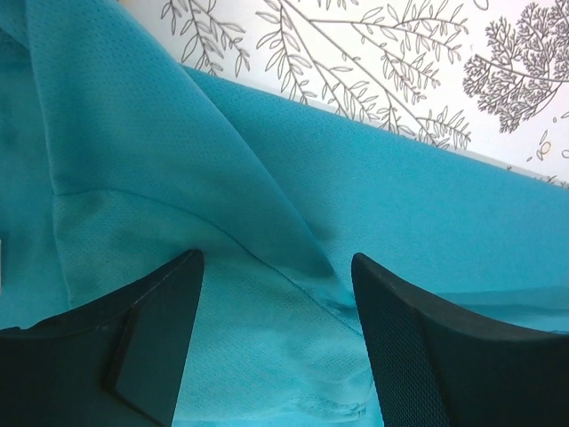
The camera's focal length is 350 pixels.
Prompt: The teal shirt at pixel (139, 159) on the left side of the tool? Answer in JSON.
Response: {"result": true}

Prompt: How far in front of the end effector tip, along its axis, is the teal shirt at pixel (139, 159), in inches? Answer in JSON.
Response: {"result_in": 0.7}

